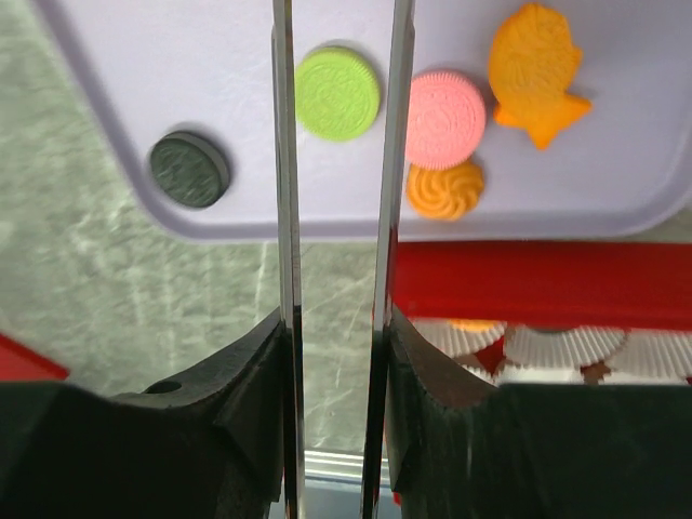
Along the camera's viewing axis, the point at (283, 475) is 105 mm out.
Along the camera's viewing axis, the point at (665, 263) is 222 mm out.
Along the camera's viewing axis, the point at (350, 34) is 191 mm out.
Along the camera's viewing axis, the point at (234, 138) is 237 mm out.
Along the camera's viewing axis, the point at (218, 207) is 270 mm out.
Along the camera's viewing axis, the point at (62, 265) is 343 mm out.
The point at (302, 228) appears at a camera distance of 264 mm.
